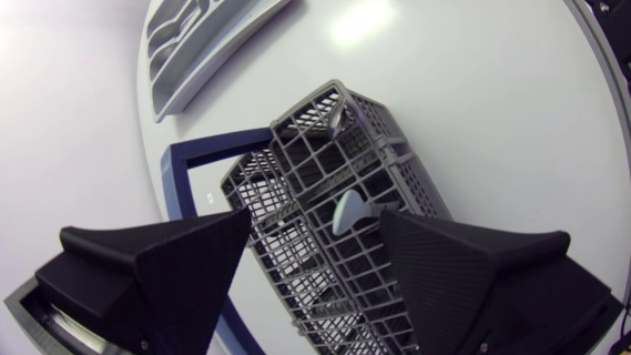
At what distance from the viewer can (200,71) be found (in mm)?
335

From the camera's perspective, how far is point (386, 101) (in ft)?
0.829

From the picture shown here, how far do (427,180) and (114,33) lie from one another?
1001 mm

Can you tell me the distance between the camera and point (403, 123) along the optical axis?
0.248 m

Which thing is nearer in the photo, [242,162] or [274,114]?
[242,162]

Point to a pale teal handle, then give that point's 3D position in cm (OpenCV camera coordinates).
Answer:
(350, 210), at (1.8, 1.7, 12.9)

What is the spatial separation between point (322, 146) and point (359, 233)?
0.063 m

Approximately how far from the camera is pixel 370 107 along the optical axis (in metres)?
0.199

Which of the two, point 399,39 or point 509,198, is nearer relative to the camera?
point 509,198

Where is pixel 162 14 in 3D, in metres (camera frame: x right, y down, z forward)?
(-0.365, -0.370, 0.418)

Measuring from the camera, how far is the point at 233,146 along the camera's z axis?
0.152 m

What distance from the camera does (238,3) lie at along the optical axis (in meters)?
0.315

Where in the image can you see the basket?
[336,191]

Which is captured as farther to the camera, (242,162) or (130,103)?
(130,103)

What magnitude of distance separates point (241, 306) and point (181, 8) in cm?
66.5

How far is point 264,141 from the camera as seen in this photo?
17.9 cm

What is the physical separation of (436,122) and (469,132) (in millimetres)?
37

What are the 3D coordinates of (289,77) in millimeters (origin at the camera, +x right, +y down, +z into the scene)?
(-34, -131, 309)

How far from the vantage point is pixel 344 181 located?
0.164 metres
